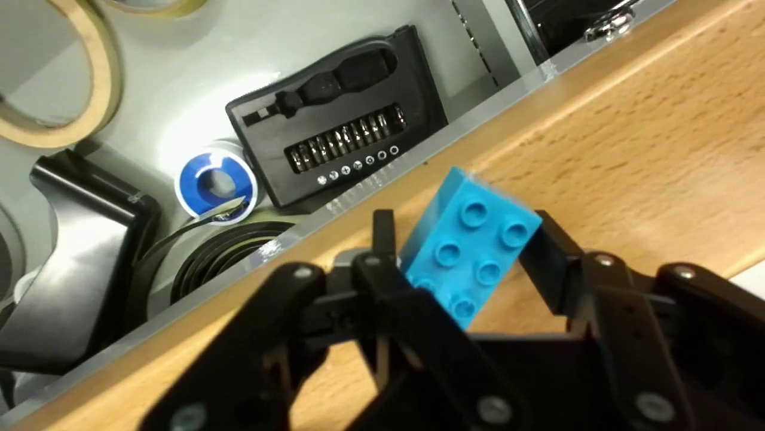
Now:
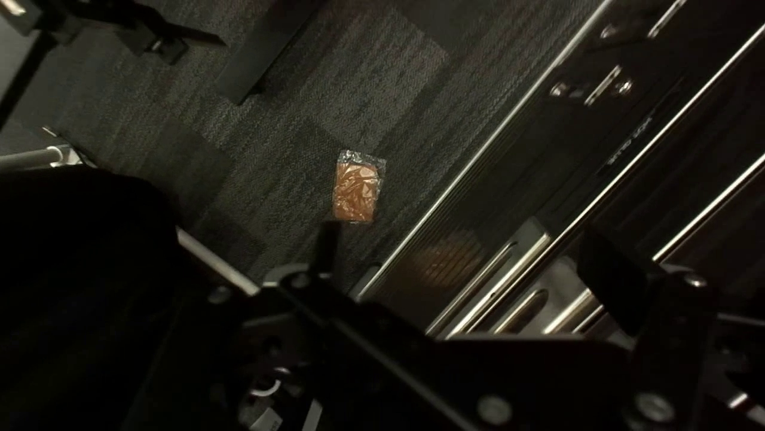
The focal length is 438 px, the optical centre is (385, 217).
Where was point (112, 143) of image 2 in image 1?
out of view
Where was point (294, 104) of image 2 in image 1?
out of view
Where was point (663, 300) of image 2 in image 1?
on the gripper
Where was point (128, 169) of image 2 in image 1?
out of view
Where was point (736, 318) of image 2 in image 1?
on the gripper
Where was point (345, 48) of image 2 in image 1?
out of view
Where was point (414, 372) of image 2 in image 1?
on the gripper
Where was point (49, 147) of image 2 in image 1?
out of view
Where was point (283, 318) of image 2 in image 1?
on the gripper
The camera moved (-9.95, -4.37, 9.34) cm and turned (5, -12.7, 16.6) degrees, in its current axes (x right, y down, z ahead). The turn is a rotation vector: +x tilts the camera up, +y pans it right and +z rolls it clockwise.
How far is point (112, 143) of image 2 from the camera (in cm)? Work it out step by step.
Same point in image 1: out of view, so can't triangulate
Estimated depth ≈ 113.5 cm
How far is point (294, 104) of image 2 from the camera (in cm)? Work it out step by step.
Same point in image 1: out of view, so can't triangulate
Estimated depth ≈ 106.1 cm
